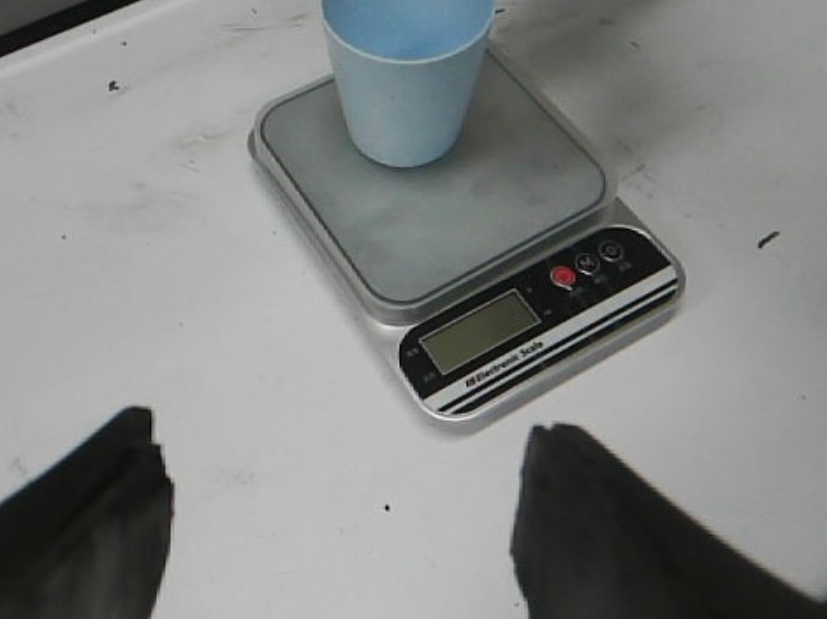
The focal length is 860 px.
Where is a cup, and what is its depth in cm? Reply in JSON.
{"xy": [405, 6], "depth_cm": 40.3}
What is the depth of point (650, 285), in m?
0.406
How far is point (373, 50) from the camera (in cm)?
41.3
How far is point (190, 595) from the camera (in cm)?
35.8
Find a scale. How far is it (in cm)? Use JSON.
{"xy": [495, 264], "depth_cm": 39.9}
